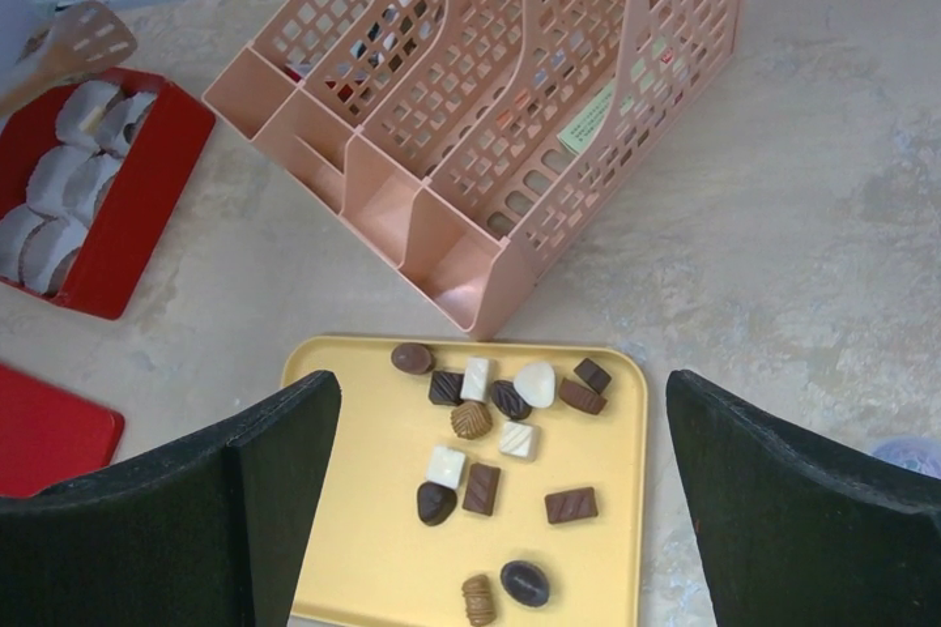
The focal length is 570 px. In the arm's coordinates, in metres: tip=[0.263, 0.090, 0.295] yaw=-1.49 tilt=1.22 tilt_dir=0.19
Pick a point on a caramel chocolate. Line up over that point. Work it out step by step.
Caramel chocolate: at (583, 399)
Spot straight below the gripper: (615, 457)
Gap right in the image ≈ -0.018 m
Gap up in the image ≈ 0.040 m
Image right, in the arm's axes = (cos(yaw), sin(yaw)) = (cos(-1.49), sin(-1.49)) = (0.081, -0.997)
Image up, in the arm's axes = (-sin(yaw), cos(yaw)) = (0.997, 0.081)
Move = gap right × image right + gap up × image up = -0.018 × (0.081, -0.997) + 0.040 × (0.997, 0.081) = (0.038, 0.021) m
Target = tip + move = (0.263, 0.090) + (0.038, 0.021) = (0.301, 0.111) m
Distance to move = √(0.038² + 0.021²) = 0.043 m
Lined up before moving (within 0.02 m)? 0.043 ≥ 0.02, so no
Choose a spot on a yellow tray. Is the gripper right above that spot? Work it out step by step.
Yellow tray: at (387, 568)
Spot straight below the gripper: (615, 457)
Gap right in the image ≈ -0.178 m
Gap up in the image ≈ -0.079 m
Image right, in the arm's axes = (cos(yaw), sin(yaw)) = (cos(-1.49), sin(-1.49)) = (0.081, -0.997)
Image up, in the arm's axes = (-sin(yaw), cos(yaw)) = (0.997, 0.081)
Move = gap right × image right + gap up × image up = -0.178 × (0.081, -0.997) + (-0.079) × (0.997, 0.081) = (-0.093, 0.171) m
Target = tip + move = (0.263, 0.090) + (-0.093, 0.171) = (0.170, 0.261) m
Distance to move = √((-0.093)² + 0.171²) = 0.195 m
Lined up (within 0.02 m)? 0.195 ≥ 0.02, so no
